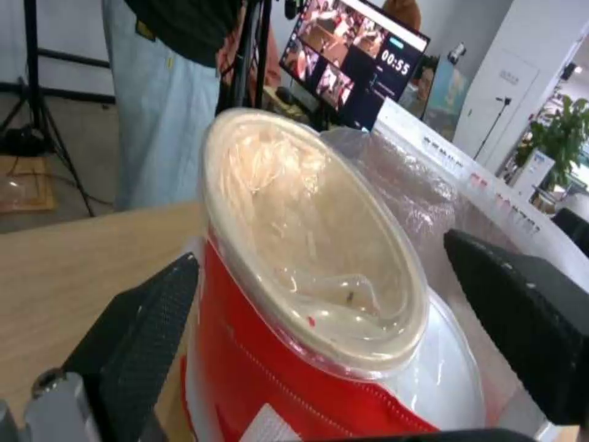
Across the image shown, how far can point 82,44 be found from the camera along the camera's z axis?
1.99m

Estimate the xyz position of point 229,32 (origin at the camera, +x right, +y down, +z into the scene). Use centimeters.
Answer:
(-18.1, -40.1, 83.6)

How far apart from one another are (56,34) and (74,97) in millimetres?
311

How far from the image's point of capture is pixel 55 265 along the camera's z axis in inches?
15.94

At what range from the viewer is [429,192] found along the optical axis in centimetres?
34.9

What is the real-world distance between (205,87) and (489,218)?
689 mm

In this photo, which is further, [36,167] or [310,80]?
[36,167]

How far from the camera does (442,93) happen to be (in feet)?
5.78

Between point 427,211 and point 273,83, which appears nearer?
point 427,211

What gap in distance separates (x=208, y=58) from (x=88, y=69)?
183.0cm

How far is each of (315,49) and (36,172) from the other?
4.721 ft

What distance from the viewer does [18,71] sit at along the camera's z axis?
1829 millimetres

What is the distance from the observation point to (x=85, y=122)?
197.4 centimetres

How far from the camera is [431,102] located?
1718mm

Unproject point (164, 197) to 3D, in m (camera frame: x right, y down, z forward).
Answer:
(-0.368, -0.056, 0.853)

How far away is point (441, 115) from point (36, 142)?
2.25 metres

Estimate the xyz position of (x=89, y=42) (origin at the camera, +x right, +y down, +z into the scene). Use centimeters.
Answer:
(-138.1, -91.7, 200.3)

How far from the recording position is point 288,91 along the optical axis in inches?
55.44

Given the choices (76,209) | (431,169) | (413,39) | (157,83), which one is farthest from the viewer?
(76,209)

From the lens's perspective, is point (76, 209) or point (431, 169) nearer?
point (431, 169)

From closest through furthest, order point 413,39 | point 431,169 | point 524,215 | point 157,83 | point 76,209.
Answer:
point 524,215, point 431,169, point 157,83, point 413,39, point 76,209

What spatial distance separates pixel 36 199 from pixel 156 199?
97.7 cm

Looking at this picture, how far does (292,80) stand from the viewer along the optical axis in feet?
4.59
